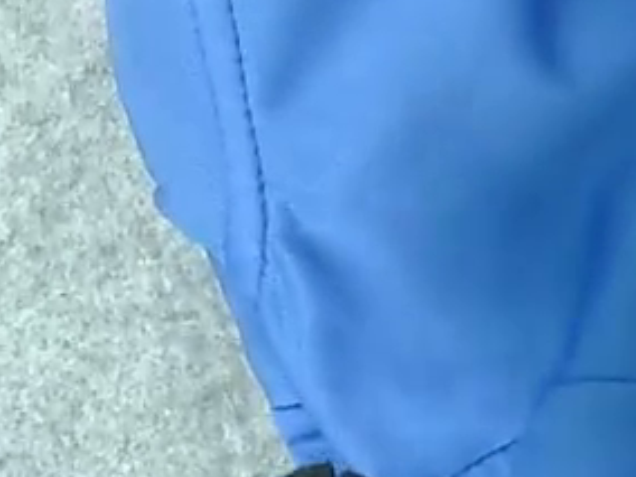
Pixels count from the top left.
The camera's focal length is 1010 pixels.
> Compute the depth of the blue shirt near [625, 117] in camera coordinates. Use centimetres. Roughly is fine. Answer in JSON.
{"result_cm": 17}
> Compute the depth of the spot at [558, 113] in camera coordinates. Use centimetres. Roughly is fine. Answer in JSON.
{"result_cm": 17}
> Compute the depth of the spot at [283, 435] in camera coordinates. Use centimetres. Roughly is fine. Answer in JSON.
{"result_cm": 21}
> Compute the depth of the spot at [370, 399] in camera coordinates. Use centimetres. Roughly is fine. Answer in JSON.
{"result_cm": 18}
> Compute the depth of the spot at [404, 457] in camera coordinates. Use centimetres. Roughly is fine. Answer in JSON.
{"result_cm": 18}
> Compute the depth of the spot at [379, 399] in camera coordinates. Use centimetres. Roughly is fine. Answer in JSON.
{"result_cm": 18}
